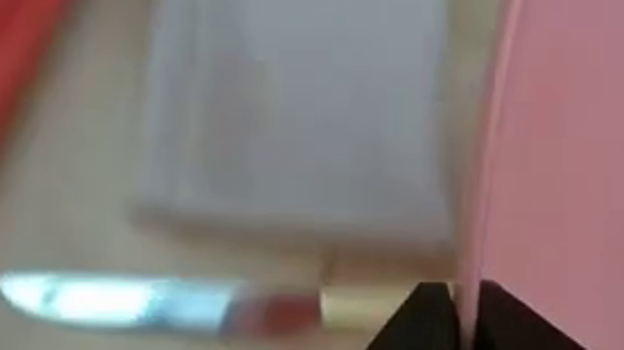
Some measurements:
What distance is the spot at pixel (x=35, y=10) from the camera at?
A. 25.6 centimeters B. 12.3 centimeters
A. 25.6 centimeters
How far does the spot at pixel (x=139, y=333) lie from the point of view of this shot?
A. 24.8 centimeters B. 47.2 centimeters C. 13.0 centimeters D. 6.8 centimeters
A. 24.8 centimeters
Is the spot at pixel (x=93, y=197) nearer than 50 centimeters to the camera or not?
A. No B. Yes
B. Yes
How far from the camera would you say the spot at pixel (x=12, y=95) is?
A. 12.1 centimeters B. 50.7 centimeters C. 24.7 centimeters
C. 24.7 centimeters
